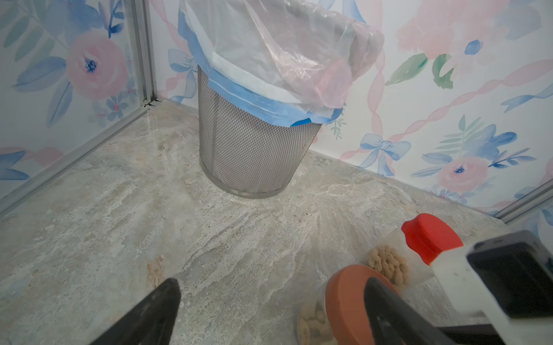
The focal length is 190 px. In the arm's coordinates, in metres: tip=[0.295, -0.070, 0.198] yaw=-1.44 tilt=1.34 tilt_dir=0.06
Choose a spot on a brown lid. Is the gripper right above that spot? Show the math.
Brown lid: pixel (346, 313)
Spot straight below the gripper: below the picture
Gap right in the picture ≈ 0.096 m
Gap up in the picture ≈ 0.018 m
Picture right, in the arm's axes = (cos(yaw), sin(yaw)) = (cos(-1.44), sin(-1.44)) = (0.130, -0.991)
Picture up, in the arm's axes = (-sin(yaw), cos(yaw)) = (0.991, 0.130)
Move = gap right × picture right + gap up × picture up = 0.096 × (0.130, -0.991) + 0.018 × (0.991, 0.130) = (0.030, -0.093) m
Target = tip + move = (0.295, -0.070) + (0.030, -0.093) = (0.325, -0.163) m
Length of the move = √(0.030² + (-0.093)²) = 0.098 m
Lined up (within 0.02 m)? 0.098 ≥ 0.02, so no
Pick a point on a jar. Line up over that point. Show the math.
Jar: pixel (404, 254)
Spot straight below the gripper: below the picture
Gap right in the picture ≈ 0.235 m
Gap up in the picture ≈ 0.104 m
Picture right, in the arm's axes = (cos(yaw), sin(yaw)) = (cos(-1.44), sin(-1.44)) = (0.130, -0.991)
Picture up, in the arm's axes = (-sin(yaw), cos(yaw)) = (0.991, 0.130)
Move = gap right × picture right + gap up × picture up = 0.235 × (0.130, -0.991) + 0.104 × (0.991, 0.130) = (0.134, -0.219) m
Target = tip + move = (0.295, -0.070) + (0.134, -0.219) = (0.429, -0.289) m
Length of the move = √(0.134² + (-0.219)²) = 0.257 m
Already lined up (within 0.02 m)? 0.257 ≥ 0.02, so no
